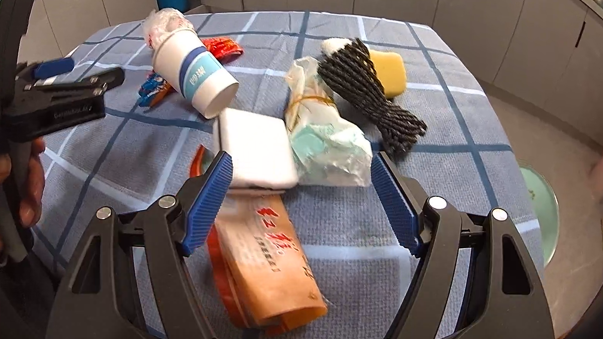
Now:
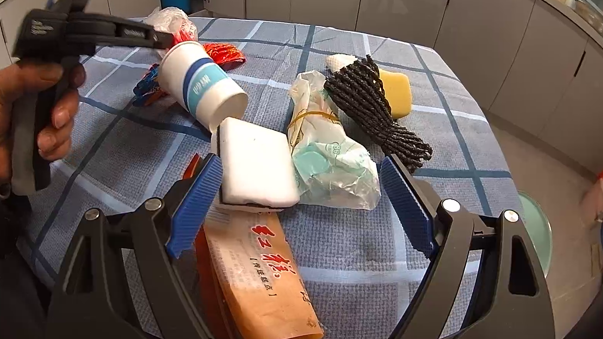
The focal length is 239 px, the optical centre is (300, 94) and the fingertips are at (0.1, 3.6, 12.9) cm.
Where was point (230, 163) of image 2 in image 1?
[230, 150]
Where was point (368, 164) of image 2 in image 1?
[360, 142]
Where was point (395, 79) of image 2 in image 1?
[388, 59]
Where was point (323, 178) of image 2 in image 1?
[319, 159]
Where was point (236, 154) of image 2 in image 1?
[235, 141]
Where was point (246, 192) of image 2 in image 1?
[248, 176]
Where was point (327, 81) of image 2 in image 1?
[319, 66]
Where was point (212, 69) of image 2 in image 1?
[206, 60]
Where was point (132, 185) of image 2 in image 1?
[144, 181]
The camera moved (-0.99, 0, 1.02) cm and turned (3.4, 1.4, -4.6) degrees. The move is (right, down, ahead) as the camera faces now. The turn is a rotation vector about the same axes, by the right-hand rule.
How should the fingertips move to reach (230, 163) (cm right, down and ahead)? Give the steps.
Same point in image 1: (230, 150)
Lens distortion: small
Corrected for the turn = (230, 150) rotated by (-3.4, -1.4, 4.6) degrees = (218, 159)
Disparity in x = 218 - 230 = -12 px
Pixels from centre = 218 - 300 = -82 px
Depth = (focal length * move right - pixels from centre * move ahead) / disparity = (239 * (-0.99) - (-82) * 1.02) / (-12) = (-236.61 - (-83.64)) / (-12) = -152.97 / (-12) = 12.7 cm
Right of the camera ≈ -4.0 cm
Down from the camera ≈ 3.9 cm
From the fingertips = (right, down, depth) - fingertips = (-4.0, 3.9, 12.7) - (0.1, 3.6, 12.9) = (-4.1, 0.3, -0.2) cm
Would closing now pinch that exact spot? maybe
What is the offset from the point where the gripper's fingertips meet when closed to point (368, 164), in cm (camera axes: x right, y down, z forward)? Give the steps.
Same point in image 1: (360, 142)
Lens distortion: too large to triangulate
Depth ≈ 15.5 cm
Right of the camera ≈ 4.7 cm
Down from the camera ≈ 4.8 cm
From the fingertips = (right, down, depth) - fingertips = (4.7, 4.8, 15.5) - (0.1, 3.6, 12.9) = (4.6, 1.2, 2.6) cm
Would closing now pinch that exact spot? no
